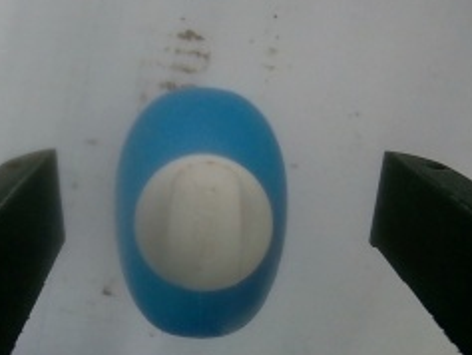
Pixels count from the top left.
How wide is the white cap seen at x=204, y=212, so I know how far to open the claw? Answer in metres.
Approx. 0.032 m.
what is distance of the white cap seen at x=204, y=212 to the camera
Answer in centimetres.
Approx. 9.4 cm.
